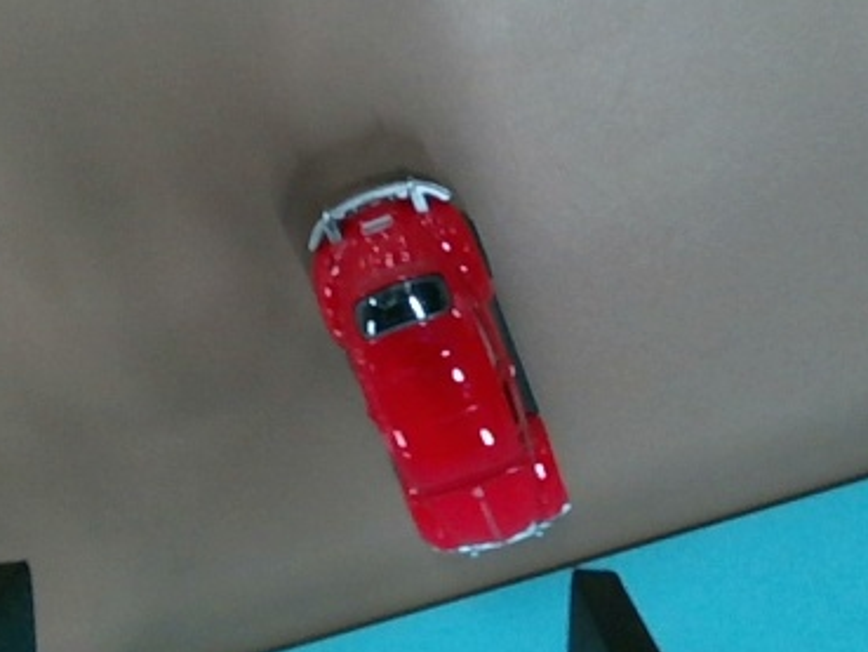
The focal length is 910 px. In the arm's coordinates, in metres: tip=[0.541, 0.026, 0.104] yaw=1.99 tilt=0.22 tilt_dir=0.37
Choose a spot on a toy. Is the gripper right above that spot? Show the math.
Toy: at (403, 285)
Where the gripper would land: (333, 342)
Gap right in the picture ≈ 0.019 m
Gap up in the picture ≈ 0.029 m
Picture right, in the arm's axes = (cos(yaw), sin(yaw)) = (cos(1.99), sin(1.99)) = (-0.407, 0.913)
Picture up, in the arm's axes = (-sin(yaw), cos(yaw)) = (-0.913, -0.407)
Move = gap right · picture right + gap up · picture up = 0.019 · (-0.407, 0.913) + 0.029 · (-0.913, -0.407) = (-0.034, 0.006) m
New position = tip + move = (0.541, 0.026) + (-0.034, 0.006) = (0.507, 0.032) m
Length of the move = √((-0.034)² + 0.006²) = 0.035 m
Lined up (within 0.02 m)? 0.035 ≥ 0.02, so no
